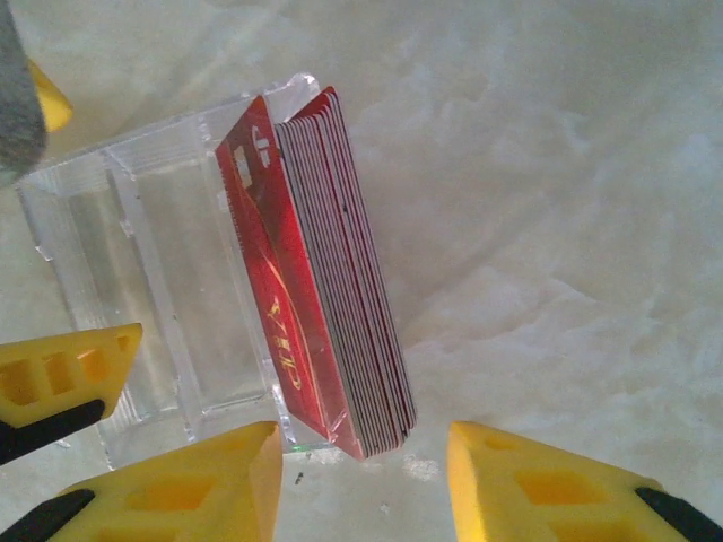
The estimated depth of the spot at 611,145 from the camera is 17.5 cm.
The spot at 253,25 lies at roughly 17.2 cm from the camera.
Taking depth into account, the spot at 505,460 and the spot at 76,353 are 11.4 cm apart.
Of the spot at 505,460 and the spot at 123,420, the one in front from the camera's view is the spot at 505,460.
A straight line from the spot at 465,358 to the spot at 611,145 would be 10.4 cm long.
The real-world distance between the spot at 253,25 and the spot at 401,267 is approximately 11.2 cm.
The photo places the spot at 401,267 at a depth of 18.3 cm.
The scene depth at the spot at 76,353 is 12.2 cm.
